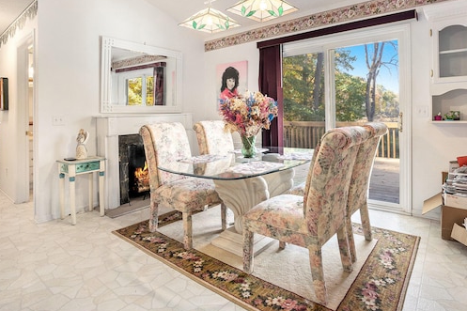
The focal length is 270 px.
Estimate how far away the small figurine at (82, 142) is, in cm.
310.0
